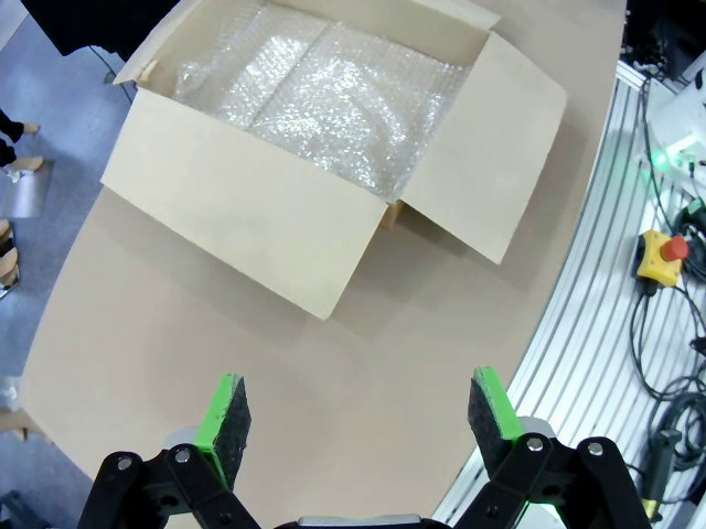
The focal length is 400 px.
closest between the point at x=40, y=201 and the point at x=552, y=105 - the point at x=552, y=105
the point at x=575, y=109 or the point at x=665, y=127 farther away - the point at x=665, y=127
the point at x=590, y=343 depth value - 56.6 centimeters
the point at x=50, y=277 camera distance - 143.4 centimeters
distance from camera to the point at x=490, y=82 - 38.0 centimeters
straight-line distance the point at x=490, y=82 to the point at x=575, y=109 - 20.1 centimeters
the point at x=50, y=277 distance from the point at x=665, y=127 - 217.7 centimeters
